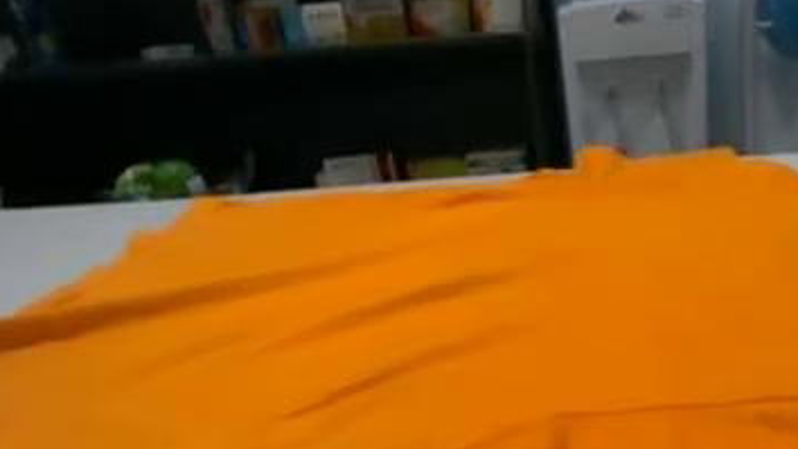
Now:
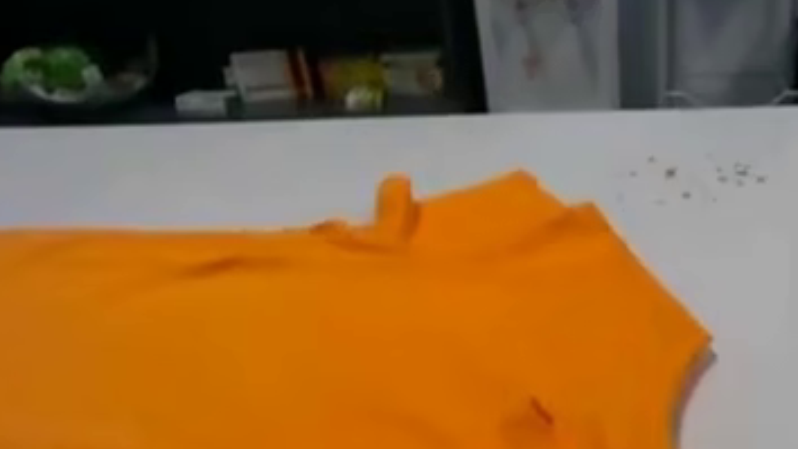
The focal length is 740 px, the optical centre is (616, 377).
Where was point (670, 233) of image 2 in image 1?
out of view
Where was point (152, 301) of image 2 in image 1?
[348, 339]
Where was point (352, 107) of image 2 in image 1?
hidden
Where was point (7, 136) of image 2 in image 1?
[156, 208]
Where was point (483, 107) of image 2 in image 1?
hidden
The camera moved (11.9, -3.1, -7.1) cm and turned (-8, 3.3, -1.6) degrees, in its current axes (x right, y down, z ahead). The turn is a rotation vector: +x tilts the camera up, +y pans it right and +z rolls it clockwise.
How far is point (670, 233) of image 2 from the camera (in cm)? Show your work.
Same point in image 1: out of view, so can't triangulate
Depth ≈ 49.4 cm
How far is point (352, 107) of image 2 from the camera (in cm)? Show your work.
Same point in image 1: hidden, so can't triangulate
Depth ≈ 172.9 cm
